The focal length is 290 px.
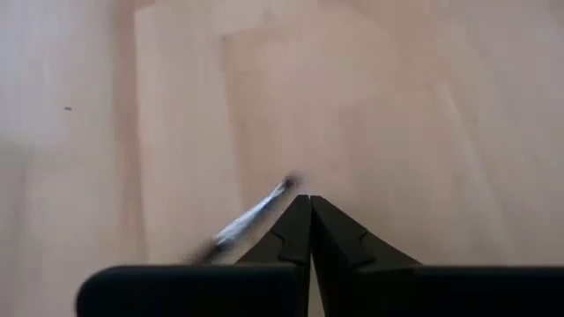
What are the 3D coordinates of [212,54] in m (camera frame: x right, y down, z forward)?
(-0.035, -0.053, 0.141)

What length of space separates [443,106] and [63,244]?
0.18 m

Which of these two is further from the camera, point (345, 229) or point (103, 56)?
point (103, 56)

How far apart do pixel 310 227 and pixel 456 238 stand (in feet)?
0.19

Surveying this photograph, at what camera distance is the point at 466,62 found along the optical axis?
0.12m

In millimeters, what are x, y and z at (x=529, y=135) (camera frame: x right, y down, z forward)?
(92, -10, 106)

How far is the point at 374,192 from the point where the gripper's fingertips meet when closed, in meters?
0.03

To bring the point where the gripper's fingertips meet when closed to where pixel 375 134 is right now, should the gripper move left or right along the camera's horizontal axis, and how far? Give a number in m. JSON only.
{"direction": "right", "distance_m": 0.027}

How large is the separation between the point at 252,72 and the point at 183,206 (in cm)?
6.9

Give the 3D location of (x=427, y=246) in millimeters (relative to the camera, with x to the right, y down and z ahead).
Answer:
(52, 31, 103)

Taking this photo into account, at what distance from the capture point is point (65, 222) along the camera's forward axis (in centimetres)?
13.3

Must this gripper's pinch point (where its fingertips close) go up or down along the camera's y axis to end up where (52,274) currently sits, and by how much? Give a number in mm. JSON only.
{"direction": "down", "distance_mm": 32}

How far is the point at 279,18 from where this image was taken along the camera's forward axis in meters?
0.14

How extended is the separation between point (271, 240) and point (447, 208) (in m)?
0.07

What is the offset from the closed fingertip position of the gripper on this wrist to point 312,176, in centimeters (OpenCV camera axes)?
(0.1, -1.3, 0.7)

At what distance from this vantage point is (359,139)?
11.7 centimetres

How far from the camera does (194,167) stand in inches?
5.02

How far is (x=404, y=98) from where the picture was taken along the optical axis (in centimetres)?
11.8

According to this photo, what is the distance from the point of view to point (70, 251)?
5.06 inches

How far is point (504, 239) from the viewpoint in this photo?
0.10 meters

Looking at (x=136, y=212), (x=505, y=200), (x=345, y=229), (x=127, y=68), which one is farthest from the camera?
(x=127, y=68)

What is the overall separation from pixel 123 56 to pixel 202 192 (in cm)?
9.0

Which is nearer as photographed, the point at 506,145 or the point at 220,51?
the point at 506,145

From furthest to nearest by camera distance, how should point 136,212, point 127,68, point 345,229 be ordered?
1. point 127,68
2. point 136,212
3. point 345,229

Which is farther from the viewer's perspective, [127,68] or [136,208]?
[127,68]

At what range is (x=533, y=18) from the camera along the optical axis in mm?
117

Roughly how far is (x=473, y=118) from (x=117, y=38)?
17.9cm
